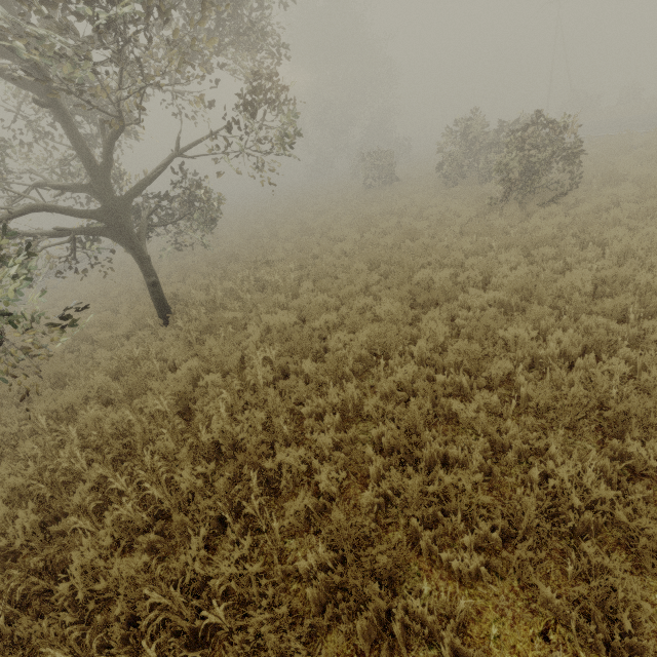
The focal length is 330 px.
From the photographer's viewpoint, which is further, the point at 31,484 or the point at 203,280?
the point at 203,280

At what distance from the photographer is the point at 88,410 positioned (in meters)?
6.24

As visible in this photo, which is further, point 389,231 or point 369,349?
point 389,231

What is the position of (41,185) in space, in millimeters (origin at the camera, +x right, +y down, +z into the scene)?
(-8120, -4053, 9297)

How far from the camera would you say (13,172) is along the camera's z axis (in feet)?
33.0

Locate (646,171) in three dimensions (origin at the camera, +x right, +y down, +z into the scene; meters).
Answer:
(10.92, -5.38, 11.29)

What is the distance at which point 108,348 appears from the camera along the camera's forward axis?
31.6ft

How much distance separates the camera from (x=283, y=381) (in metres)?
5.92

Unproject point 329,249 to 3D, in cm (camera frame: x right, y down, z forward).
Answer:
(2, -311, 1302)

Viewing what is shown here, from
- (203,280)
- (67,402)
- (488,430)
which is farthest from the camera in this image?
(203,280)

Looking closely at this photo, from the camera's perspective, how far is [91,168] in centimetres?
870

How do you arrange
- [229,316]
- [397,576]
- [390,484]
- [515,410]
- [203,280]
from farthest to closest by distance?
[203,280] → [229,316] → [515,410] → [390,484] → [397,576]

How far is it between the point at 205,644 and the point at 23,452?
502cm

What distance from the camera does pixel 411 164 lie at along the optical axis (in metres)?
34.0

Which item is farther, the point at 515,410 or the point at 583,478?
the point at 515,410

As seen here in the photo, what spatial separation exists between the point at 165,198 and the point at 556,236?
11661 mm

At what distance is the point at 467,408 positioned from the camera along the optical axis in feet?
14.8

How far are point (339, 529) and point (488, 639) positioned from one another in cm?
148

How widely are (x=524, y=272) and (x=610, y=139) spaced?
17887mm

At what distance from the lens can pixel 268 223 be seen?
23.3m

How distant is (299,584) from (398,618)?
115 centimetres

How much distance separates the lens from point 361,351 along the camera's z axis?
20.3ft
